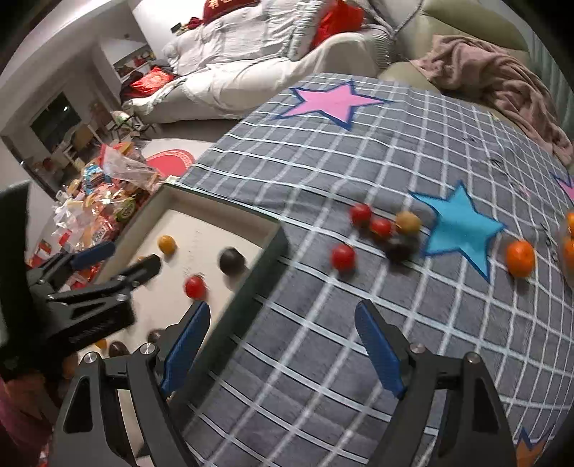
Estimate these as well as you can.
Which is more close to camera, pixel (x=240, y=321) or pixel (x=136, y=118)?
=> pixel (x=240, y=321)
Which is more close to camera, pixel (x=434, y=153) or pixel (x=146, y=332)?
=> pixel (x=146, y=332)
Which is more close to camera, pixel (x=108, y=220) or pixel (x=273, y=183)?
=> pixel (x=273, y=183)
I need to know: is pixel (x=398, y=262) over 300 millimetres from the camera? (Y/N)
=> N
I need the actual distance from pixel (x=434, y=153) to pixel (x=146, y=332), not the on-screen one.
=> 428 millimetres
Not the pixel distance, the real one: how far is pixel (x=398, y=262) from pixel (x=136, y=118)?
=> 2712 millimetres
